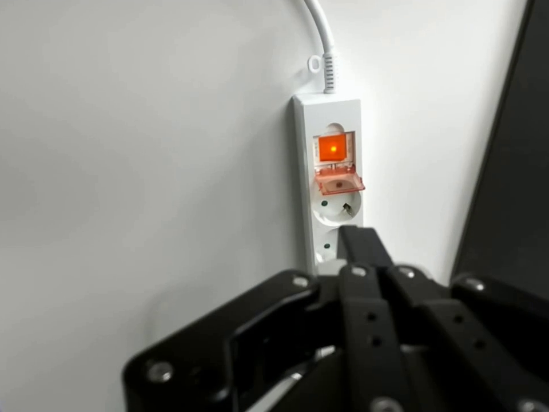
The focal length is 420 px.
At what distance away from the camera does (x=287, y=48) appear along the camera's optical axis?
1.060 ft

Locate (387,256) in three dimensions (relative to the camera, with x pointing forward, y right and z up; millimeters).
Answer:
(142, 38, -17)

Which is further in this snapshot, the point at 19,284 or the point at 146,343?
the point at 146,343

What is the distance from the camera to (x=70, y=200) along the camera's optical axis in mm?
356

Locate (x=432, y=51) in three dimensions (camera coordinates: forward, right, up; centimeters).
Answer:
(33.4, 12.6, 12.4)

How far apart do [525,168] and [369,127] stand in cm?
15.6

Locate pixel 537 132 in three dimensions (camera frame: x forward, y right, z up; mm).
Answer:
(367, 233, 65)

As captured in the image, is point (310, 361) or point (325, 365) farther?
point (310, 361)

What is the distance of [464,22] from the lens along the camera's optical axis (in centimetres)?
32.8

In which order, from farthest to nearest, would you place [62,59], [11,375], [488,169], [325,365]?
[11,375], [488,169], [62,59], [325,365]

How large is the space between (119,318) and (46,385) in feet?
0.37

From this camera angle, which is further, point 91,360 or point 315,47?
point 91,360

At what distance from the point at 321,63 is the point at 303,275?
231mm

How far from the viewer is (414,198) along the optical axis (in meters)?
0.39

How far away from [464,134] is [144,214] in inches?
11.36

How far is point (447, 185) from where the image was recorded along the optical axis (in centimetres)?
38.5

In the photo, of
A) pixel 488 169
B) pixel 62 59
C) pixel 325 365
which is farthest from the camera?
pixel 488 169

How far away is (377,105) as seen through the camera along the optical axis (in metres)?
0.35

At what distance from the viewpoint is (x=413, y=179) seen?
0.38 m

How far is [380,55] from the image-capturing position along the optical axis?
33.2cm

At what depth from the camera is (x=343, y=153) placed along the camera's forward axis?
32.5 centimetres

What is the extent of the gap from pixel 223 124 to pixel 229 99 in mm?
21

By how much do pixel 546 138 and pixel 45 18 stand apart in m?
0.42
